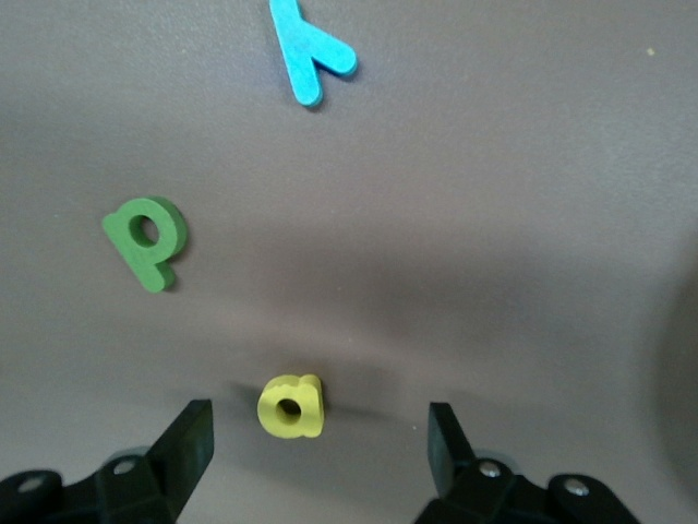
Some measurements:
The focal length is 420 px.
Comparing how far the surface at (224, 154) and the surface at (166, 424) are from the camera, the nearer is the surface at (224, 154).
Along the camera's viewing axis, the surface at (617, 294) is 157 mm out.
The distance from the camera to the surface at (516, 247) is 154 mm.
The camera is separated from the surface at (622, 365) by 164 mm.
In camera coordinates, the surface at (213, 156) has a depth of 150 mm.
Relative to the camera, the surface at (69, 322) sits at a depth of 167 mm.
